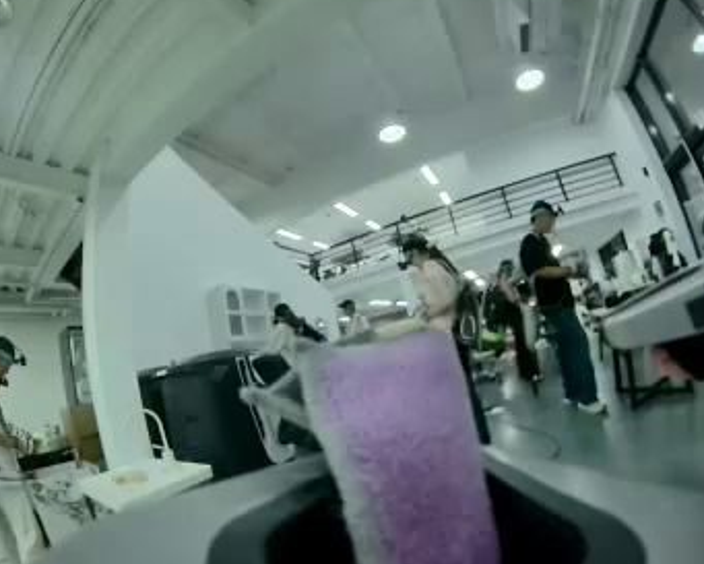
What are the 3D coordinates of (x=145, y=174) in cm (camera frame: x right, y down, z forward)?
(-227.9, -116.2, 314.4)

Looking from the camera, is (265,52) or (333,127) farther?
(333,127)

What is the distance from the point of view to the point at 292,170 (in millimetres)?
8149

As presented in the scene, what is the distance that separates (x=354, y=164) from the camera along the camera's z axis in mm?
7433

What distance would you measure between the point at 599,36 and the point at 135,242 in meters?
6.714

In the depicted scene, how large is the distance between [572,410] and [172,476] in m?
2.754

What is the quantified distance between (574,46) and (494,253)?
4454 mm

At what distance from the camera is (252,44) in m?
1.339

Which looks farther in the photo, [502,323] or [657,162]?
[657,162]

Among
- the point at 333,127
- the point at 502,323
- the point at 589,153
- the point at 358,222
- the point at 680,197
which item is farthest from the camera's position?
the point at 358,222

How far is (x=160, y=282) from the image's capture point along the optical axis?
300.0 centimetres

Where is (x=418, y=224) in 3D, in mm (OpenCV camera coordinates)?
(1547, -1393, 7241)

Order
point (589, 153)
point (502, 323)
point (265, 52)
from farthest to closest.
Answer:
1. point (589, 153)
2. point (502, 323)
3. point (265, 52)

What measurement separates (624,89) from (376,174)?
557.6 cm

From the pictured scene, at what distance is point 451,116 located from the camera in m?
6.301

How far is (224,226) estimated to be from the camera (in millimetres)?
4010

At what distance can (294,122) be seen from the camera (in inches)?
256.75

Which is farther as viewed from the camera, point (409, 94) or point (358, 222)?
point (358, 222)

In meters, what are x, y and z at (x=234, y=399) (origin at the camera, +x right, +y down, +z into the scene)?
(-0.756, 0.728, 1.883)

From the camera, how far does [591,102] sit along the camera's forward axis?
4.609 metres

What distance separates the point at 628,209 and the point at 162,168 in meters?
7.703

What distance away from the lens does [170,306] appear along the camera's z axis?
3.026 m

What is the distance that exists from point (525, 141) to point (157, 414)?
24.690 feet
